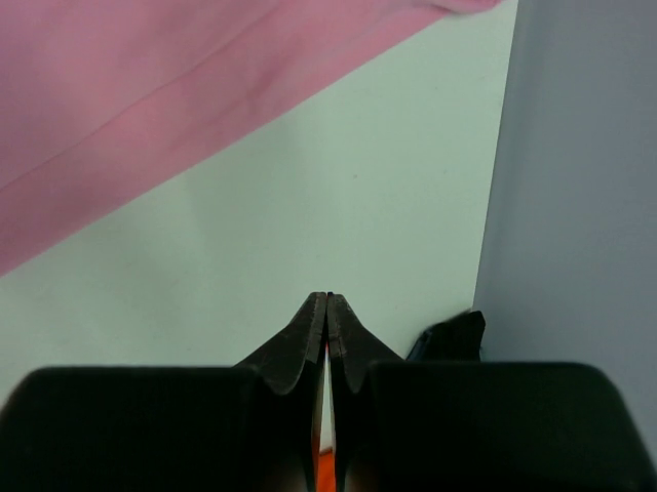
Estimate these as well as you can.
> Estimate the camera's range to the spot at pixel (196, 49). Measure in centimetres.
24.6 cm
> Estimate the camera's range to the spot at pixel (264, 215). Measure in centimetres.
33.6 cm
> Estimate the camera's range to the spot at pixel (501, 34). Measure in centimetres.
40.6 cm
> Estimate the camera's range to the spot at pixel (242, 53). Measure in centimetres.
26.3 cm
